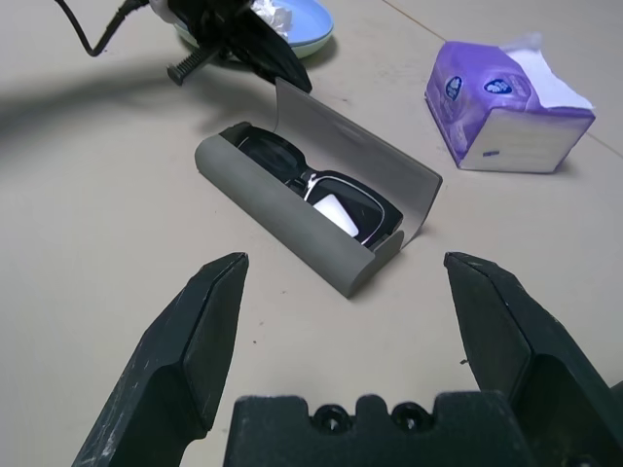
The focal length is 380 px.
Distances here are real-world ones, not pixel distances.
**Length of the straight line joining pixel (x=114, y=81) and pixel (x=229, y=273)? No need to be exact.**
Approximately 330 mm

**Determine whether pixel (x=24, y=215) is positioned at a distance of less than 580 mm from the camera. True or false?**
True

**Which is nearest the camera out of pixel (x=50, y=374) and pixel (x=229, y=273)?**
Pixel (x=229, y=273)

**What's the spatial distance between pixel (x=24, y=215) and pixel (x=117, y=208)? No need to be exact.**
Approximately 54 mm

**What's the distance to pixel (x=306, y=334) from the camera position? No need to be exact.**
Approximately 210 mm

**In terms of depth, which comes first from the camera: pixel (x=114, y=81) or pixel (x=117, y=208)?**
Pixel (x=117, y=208)

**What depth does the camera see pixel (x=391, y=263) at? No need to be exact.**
Approximately 251 mm

